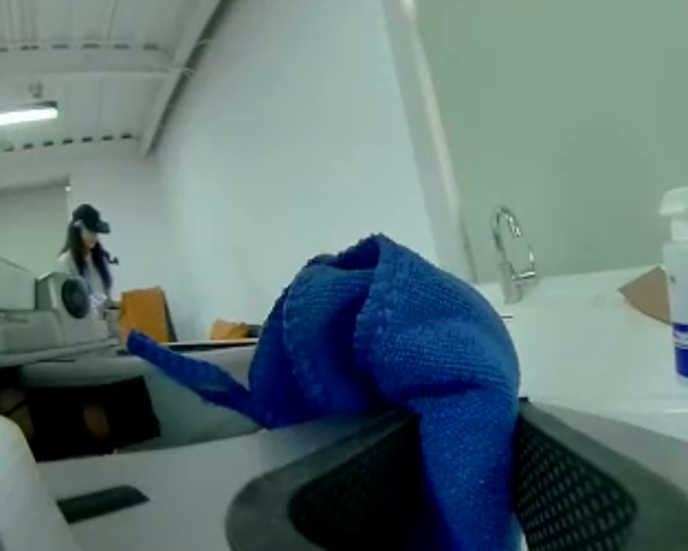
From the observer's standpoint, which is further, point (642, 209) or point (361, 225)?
point (361, 225)

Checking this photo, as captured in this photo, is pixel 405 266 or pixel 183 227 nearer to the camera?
pixel 405 266

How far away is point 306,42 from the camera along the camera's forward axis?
1316 mm

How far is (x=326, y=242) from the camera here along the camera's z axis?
1480mm

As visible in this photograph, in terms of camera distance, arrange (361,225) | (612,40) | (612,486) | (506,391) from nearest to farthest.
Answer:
(612,486), (506,391), (612,40), (361,225)

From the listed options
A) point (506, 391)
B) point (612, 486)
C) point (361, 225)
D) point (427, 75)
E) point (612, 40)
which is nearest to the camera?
point (612, 486)

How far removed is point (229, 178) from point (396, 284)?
229.1cm

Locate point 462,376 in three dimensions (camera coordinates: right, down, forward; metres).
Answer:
(0.032, 0.030, 0.089)

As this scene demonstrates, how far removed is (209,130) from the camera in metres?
2.327

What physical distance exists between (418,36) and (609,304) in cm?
110.6

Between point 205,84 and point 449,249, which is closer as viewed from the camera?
point 449,249

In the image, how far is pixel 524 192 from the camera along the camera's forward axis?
88.2 centimetres

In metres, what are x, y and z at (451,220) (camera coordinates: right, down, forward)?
(0.339, -0.176, 1.018)

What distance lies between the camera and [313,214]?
1.510 metres

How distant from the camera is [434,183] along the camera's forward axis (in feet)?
3.333

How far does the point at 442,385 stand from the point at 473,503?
1.53 inches

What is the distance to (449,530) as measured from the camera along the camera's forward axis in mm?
87

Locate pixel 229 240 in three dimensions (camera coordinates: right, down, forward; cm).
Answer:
(-78.1, -22.5, 235.4)

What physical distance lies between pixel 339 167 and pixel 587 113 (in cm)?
92.8

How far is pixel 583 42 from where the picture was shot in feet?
1.986

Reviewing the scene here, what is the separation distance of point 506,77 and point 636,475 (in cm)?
109.4

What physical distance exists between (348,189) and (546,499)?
4.197ft

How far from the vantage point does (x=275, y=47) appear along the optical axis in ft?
4.950
